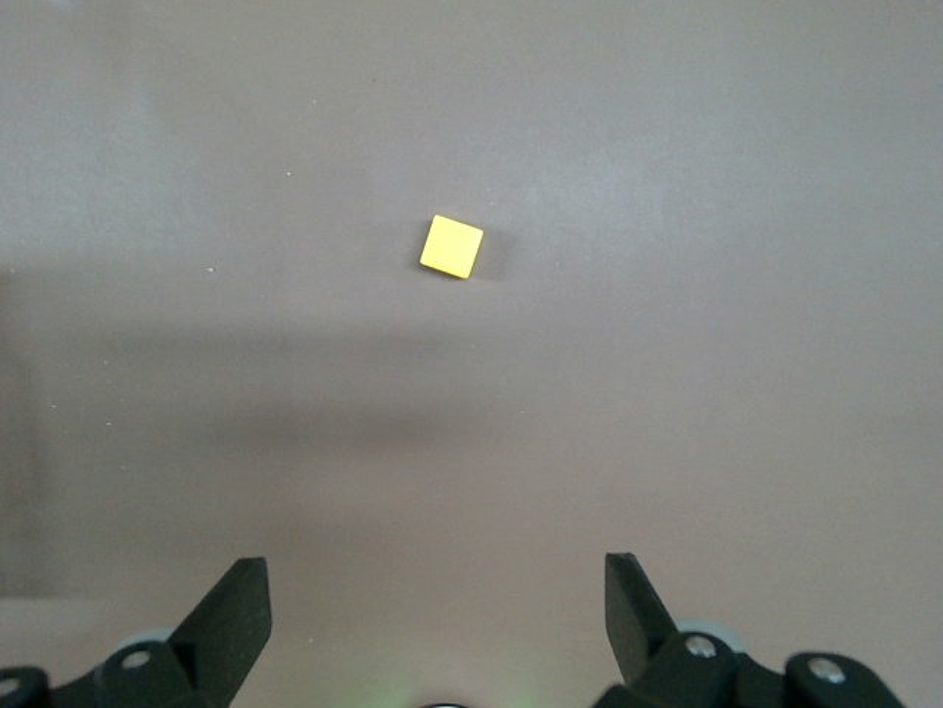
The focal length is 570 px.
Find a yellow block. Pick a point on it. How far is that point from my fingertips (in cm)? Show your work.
Where the fingertips would meet: at (437, 564), depth ≈ 16.4 cm
Yellow block: at (453, 242), depth ≈ 57.5 cm
Forward = object depth − fingertip depth = 57.5 − 16.4 = 41.1 cm
Right of the fingertips ≈ -1.2 cm
Down from the fingertips ≈ -17.4 cm
Distance = √(forward² + right² + down²) = √(41.1² + (-1.2)² + (-17.4)²) = 44.6 cm
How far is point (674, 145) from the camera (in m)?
0.58
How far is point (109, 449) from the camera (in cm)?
65.9
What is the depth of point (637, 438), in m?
0.64
